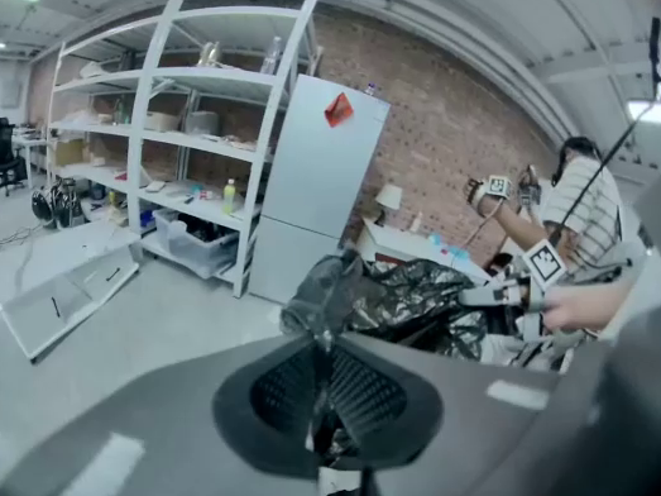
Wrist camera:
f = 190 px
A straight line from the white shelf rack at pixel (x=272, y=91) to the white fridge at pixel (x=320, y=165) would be 18.7 inches long.
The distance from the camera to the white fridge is 40.7 inches.
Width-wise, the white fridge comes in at 20.4 inches.
